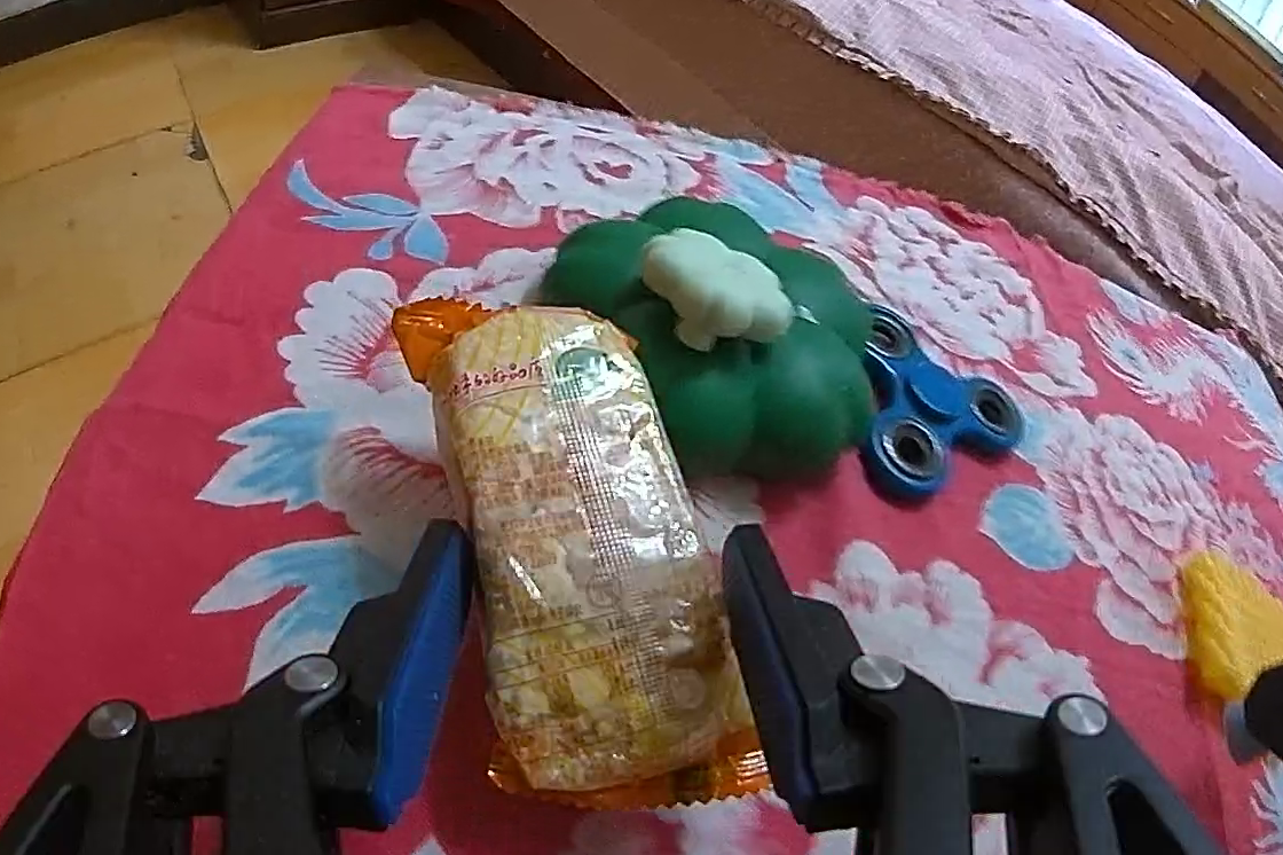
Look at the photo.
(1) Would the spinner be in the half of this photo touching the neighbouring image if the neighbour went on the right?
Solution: yes
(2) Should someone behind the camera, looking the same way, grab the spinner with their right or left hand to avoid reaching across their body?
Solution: right
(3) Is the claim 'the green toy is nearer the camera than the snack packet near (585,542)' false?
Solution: yes
